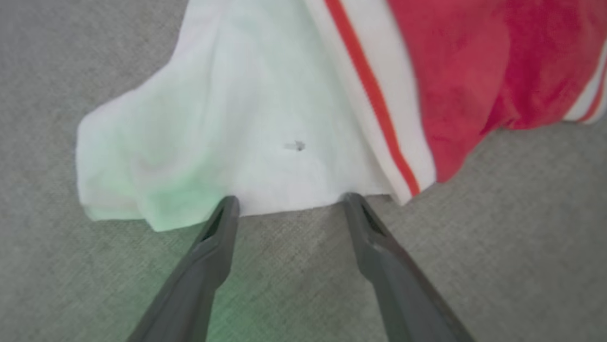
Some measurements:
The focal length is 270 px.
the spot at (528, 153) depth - 9.6 cm
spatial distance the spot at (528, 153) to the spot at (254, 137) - 9.9 cm
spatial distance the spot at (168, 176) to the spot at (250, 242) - 3.8 cm
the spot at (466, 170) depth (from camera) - 9.6 cm
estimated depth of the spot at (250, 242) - 9.9 cm
